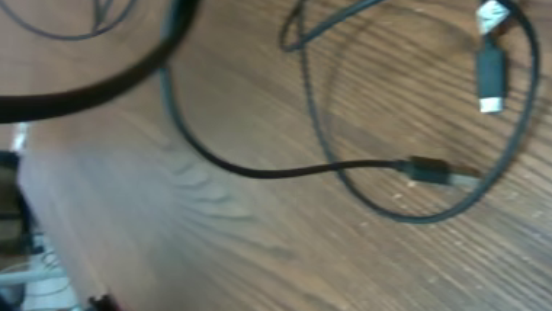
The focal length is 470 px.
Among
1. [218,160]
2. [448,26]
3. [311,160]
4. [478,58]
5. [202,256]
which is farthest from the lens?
[202,256]

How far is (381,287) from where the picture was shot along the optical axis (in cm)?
24.4

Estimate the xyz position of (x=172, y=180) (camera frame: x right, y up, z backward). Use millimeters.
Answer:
(-89, -23, -430)

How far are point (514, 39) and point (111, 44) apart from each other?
457mm

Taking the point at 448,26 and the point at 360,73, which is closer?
the point at 448,26

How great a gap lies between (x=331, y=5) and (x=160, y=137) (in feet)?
0.744

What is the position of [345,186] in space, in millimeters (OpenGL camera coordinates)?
(40, -18, -269)

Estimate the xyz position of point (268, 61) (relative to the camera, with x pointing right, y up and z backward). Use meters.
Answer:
(-0.004, 0.064, -0.331)

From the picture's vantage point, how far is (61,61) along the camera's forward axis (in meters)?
0.683

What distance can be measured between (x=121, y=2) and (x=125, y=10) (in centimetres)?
1.8

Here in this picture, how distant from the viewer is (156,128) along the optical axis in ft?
1.505

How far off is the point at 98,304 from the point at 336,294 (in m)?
0.343

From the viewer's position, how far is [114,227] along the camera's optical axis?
525mm

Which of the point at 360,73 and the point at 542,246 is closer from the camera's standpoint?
the point at 542,246

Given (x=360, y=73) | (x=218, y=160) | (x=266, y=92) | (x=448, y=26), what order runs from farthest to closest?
(x=218, y=160) → (x=266, y=92) → (x=360, y=73) → (x=448, y=26)

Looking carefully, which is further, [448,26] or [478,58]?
[448,26]

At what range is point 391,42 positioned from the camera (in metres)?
0.249

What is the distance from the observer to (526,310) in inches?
7.21

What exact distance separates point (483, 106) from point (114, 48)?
439 millimetres

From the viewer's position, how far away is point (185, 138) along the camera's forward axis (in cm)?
41.3

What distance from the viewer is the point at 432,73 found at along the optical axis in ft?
0.749

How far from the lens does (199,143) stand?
0.394 m

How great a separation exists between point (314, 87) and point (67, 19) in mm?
497
